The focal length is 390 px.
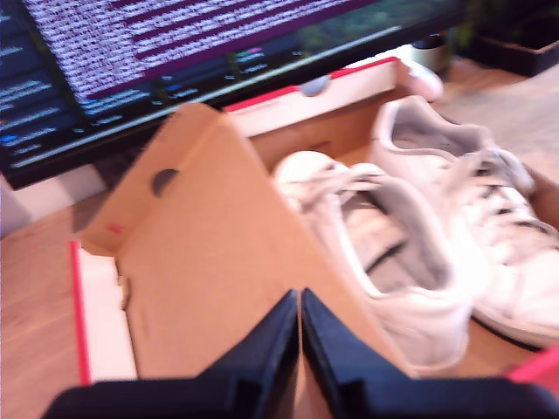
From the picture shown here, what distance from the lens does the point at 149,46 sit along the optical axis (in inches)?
14.56

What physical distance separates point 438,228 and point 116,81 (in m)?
0.314

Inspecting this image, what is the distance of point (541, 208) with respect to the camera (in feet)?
1.219

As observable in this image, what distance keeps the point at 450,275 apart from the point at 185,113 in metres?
0.291

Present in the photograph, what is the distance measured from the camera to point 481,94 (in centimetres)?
57.2

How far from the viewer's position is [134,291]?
380 mm

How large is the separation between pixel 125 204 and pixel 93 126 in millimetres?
86

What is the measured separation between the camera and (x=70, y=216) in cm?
52.2

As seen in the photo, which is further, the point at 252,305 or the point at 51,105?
the point at 51,105

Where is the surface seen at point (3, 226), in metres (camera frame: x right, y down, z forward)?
(-0.367, 0.012, 0.510)

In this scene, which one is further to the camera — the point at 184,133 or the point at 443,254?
the point at 184,133

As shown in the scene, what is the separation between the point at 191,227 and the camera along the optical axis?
1.167 feet

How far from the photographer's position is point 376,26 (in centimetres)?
44.9

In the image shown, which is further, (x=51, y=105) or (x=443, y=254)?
(x=51, y=105)

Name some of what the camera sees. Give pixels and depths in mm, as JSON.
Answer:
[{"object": "lid", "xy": [200, 252], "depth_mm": 332}]

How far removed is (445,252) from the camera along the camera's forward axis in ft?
0.863

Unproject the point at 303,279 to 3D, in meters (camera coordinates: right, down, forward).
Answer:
(0.009, 0.039, 0.247)

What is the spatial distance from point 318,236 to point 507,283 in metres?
0.155
